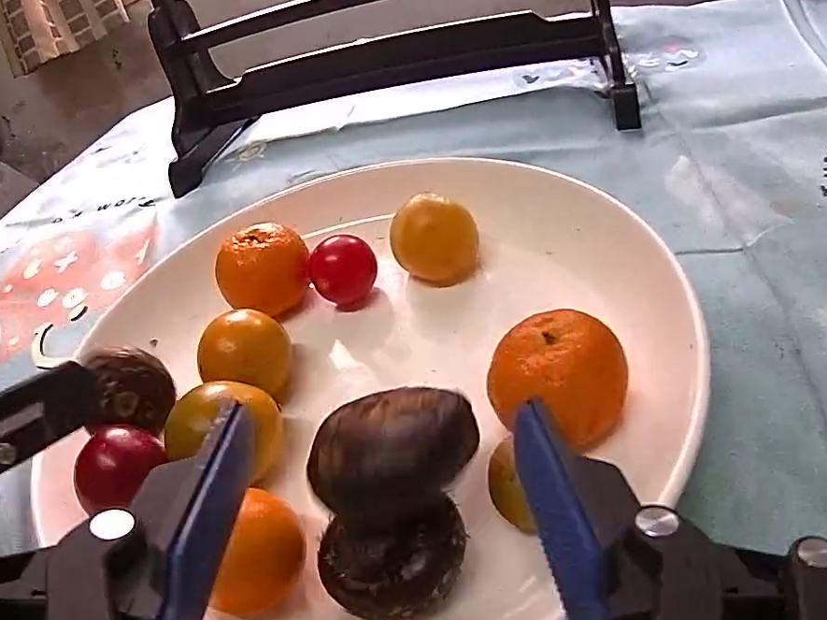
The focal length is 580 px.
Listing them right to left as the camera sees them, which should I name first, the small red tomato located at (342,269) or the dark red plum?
the small red tomato
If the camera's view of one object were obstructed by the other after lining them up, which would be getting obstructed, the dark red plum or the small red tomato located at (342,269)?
the small red tomato
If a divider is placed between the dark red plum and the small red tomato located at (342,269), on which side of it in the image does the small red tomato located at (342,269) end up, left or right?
right
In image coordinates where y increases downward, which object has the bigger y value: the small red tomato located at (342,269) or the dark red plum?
the dark red plum
